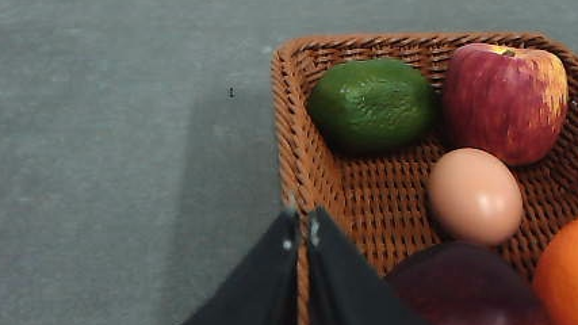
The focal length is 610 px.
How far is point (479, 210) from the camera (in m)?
0.291
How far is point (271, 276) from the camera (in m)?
0.097
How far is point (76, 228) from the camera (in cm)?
33.8
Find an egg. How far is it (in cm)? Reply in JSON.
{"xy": [474, 195], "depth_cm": 29.5}
